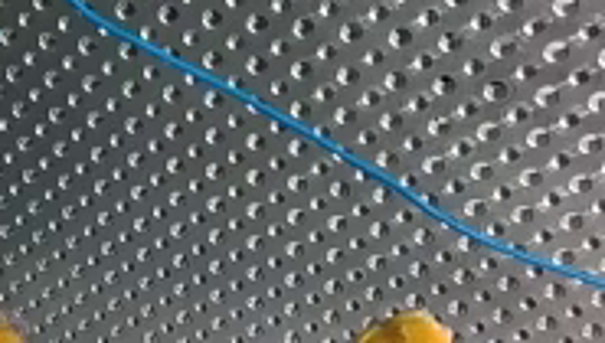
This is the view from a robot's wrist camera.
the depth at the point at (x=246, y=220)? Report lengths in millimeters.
Estimated at 484 mm.
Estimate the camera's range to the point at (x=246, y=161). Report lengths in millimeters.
Maybe 464 mm.
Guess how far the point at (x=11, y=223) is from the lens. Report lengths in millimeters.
Roughly 518 mm.
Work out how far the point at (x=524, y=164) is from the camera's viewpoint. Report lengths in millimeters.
Estimated at 438 mm.
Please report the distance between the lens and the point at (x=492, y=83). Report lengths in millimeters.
I'd estimate 421 mm.
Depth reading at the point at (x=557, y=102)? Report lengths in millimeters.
Looks like 419 mm.
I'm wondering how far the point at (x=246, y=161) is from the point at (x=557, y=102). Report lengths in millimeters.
About 138 mm, straight-line.
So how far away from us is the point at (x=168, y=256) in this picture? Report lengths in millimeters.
Close to 508 mm.
